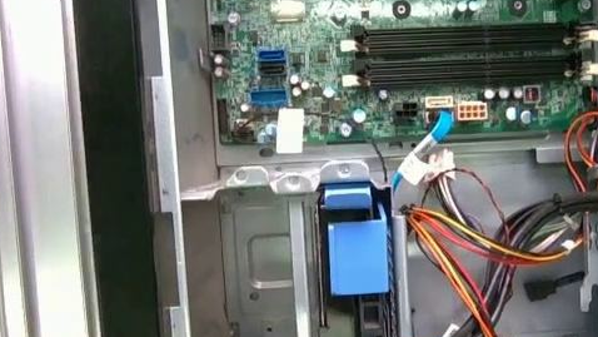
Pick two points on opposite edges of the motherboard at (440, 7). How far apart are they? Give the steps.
True size ≈ 24.3 cm
Endpoints: (209, 7), (592, 7)
Size in pixels = 592 - 209 = 383 px
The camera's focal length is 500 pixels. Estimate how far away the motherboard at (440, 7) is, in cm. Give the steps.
Depth = focal length * true size / size in pixels = 500 * 24.3 / 383 = 31.7 cm
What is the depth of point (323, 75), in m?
0.311
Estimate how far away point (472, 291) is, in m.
0.267
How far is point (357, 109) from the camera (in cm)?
30.8
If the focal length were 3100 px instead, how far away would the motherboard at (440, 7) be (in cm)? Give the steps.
Depth = focal length * true size / size in pixels = 3100 * 24.3 / 383 = 196.7 cm
